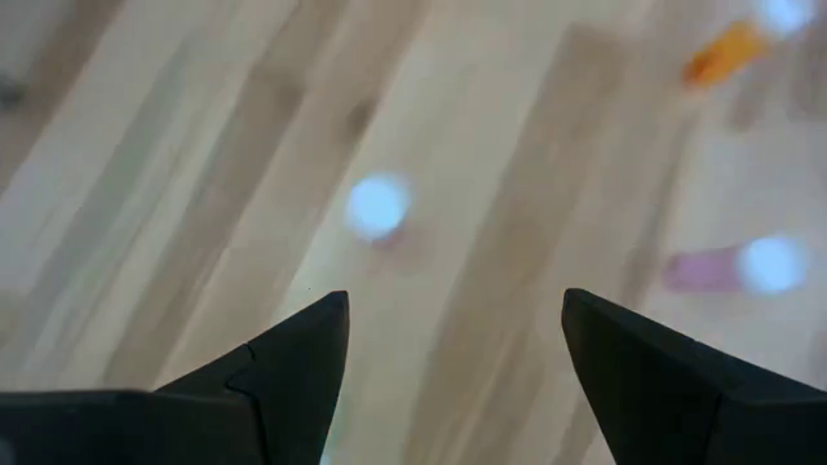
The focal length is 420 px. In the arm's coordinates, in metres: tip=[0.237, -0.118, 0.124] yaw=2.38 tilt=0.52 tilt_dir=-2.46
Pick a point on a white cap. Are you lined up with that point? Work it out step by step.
White cap: at (773, 260)
Going straight down, the gripper lands at: (419, 308)
Offset right in the picture ~ 0.159 m
Offset up in the picture ~ 0.022 m
Picture right, in the arm's axes = (cos(yaw), sin(yaw)) = (cos(2.38), sin(2.38)) = (-0.724, 0.690)
Picture up, in the arm's axes = (-sin(yaw), cos(yaw)) = (-0.690, -0.724)
Move = offset right * picture right + offset up * picture up = 0.159 * (-0.724, 0.690) + 0.022 * (-0.690, -0.724) = (-0.130, 0.094) m
New position = tip + move = (0.237, -0.118) + (-0.130, 0.094) = (0.107, -0.024) m
Length of the move = sqrt((-0.130)**2 + 0.094**2) = 0.160 m
Lined up (within 0.02 m)? 0.160 >= 0.02, so no
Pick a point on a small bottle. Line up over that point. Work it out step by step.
Small bottle: at (739, 56)
Going straight down, the gripper lands at: (419, 308)
Offset right in the picture ~ 0.179 m
Offset up in the picture ~ 0.140 m
Picture right, in the arm's axes = (cos(yaw), sin(yaw)) = (cos(2.38), sin(2.38)) = (-0.724, 0.690)
Picture up, in the arm's axes = (-sin(yaw), cos(yaw)) = (-0.690, -0.724)
Move = offset right * picture right + offset up * picture up = 0.179 * (-0.724, 0.690) + 0.140 * (-0.690, -0.724) = (-0.226, 0.022) m
New position = tip + move = (0.237, -0.118) + (-0.226, 0.022) = (0.011, -0.096) m
Length of the move = sqrt((-0.226)**2 + 0.022**2) = 0.227 m
Lined up before moving (within 0.02 m)? 0.227 >= 0.02, so no
